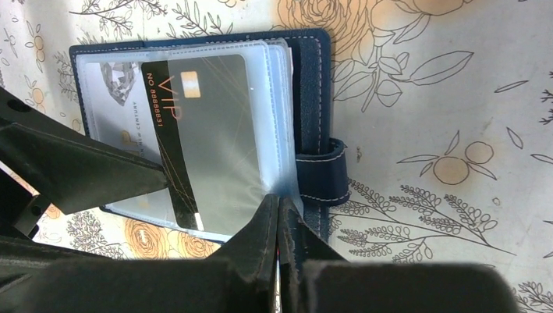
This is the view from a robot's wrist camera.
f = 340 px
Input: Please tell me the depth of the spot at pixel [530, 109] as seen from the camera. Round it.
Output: Maybe 11 cm.
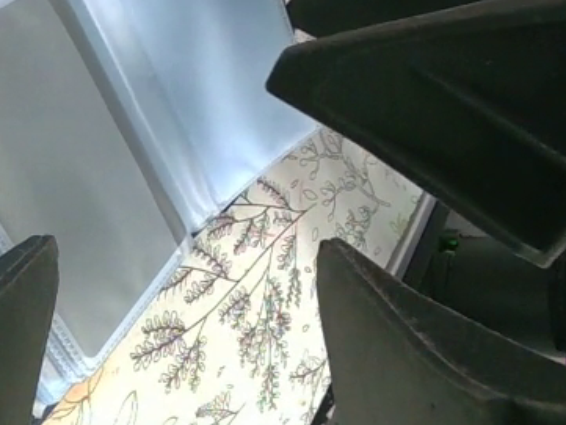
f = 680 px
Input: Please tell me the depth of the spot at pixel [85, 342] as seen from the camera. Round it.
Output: Maybe 17 cm.
